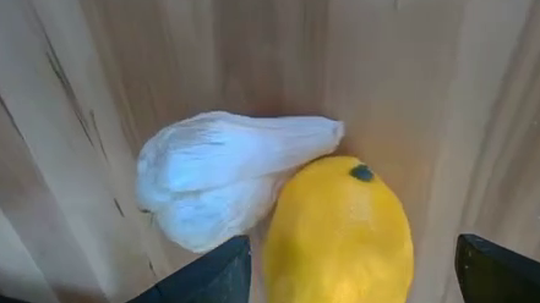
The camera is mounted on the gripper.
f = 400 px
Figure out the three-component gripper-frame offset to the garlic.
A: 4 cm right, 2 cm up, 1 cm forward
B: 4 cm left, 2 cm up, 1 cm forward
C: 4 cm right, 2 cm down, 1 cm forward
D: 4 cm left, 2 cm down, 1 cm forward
B
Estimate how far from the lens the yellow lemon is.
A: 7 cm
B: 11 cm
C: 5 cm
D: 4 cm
B
